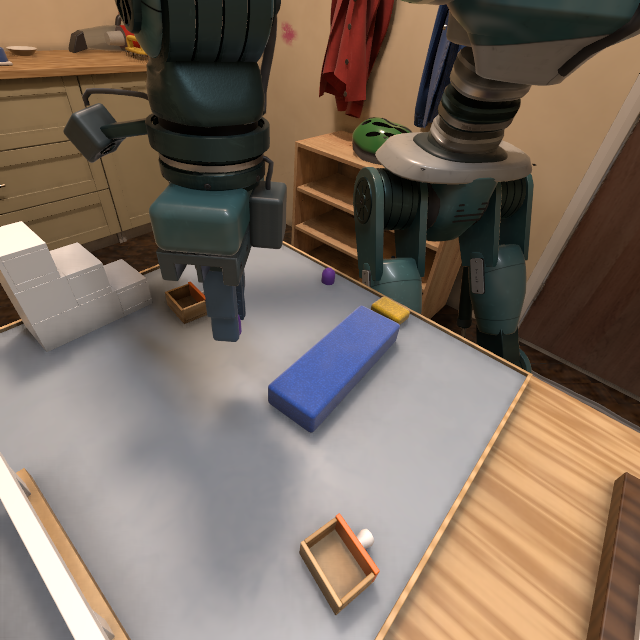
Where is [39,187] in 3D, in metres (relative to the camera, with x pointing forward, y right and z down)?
(1.607, -1.204, -0.569)

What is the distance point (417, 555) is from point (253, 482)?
0.136 metres

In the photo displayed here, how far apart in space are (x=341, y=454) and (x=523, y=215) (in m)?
0.692

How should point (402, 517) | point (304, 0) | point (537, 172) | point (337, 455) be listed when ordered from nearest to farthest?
point (402, 517), point (337, 455), point (537, 172), point (304, 0)

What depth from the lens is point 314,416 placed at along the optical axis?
327 mm

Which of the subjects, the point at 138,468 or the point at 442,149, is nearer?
the point at 138,468

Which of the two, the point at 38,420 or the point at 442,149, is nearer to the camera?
the point at 38,420

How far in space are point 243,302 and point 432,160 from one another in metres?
0.473

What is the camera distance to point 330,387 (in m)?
0.351

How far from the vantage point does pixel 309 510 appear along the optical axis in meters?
0.292

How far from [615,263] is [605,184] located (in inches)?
11.02

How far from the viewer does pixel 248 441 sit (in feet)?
1.091

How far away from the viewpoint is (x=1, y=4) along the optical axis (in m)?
1.552

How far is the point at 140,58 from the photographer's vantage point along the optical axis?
1.768 metres

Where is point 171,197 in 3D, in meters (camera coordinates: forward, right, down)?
(0.205, -0.081, -0.067)

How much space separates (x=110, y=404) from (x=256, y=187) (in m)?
0.249

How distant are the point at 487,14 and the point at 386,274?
38.3 cm

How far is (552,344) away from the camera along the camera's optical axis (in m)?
1.600

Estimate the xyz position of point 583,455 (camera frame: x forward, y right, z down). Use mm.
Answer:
(359, 253, 130)

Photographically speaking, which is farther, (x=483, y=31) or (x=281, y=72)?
(x=281, y=72)

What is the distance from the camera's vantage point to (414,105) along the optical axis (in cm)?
150.8

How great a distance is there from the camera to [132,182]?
74.63 inches

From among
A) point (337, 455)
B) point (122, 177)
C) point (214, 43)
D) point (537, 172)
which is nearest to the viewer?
point (214, 43)
